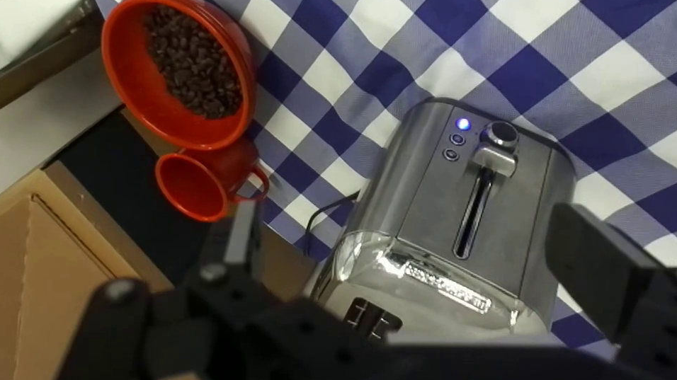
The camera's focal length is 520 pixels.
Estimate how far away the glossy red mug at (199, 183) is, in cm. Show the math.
True span ≈ 10.6 cm
Opposite edges: (165, 197), (255, 163)
Apparent span = √((255 - 165)² + (197 - 163)²) = 96 px
Depth = focal length × true span / apparent span = 520 × 10.6 / 96 = 57.4 cm
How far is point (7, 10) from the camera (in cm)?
96.7
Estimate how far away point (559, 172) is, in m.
0.394
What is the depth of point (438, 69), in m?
0.438
